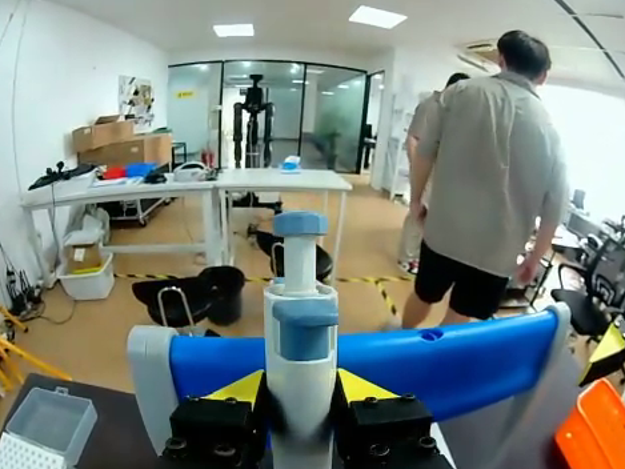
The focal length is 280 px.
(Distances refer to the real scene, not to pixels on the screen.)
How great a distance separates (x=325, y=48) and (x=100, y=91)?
3899 mm

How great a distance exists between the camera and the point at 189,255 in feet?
7.241

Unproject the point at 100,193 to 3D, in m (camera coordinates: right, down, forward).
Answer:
(-1.252, -0.284, 1.336)

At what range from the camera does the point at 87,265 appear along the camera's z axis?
4.777 feet

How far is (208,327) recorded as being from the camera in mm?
1506

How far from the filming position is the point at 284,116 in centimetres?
525.5

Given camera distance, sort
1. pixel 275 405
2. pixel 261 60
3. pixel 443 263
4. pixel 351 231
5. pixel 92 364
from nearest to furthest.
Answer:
pixel 275 405
pixel 443 263
pixel 92 364
pixel 351 231
pixel 261 60

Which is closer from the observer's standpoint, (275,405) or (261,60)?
(275,405)

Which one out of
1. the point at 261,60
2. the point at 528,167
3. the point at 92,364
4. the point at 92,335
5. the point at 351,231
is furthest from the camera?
the point at 261,60

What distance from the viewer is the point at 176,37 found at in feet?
11.302

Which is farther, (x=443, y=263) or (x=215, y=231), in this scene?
(x=215, y=231)

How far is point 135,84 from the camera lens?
3187mm

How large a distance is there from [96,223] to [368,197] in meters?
3.653

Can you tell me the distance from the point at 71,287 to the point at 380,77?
545.5cm

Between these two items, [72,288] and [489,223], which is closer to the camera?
[489,223]

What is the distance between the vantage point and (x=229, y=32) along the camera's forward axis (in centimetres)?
344.5

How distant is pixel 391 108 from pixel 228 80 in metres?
3.085

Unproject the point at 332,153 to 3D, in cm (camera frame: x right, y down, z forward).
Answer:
(42.4, -168.7, 574.3)

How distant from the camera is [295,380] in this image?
78 mm

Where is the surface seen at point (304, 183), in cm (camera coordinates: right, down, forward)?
(-4.6, -30.7, 167.6)

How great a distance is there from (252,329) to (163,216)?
211.3 cm

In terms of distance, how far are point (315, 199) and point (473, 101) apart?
10.662 feet

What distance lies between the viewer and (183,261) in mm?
2102
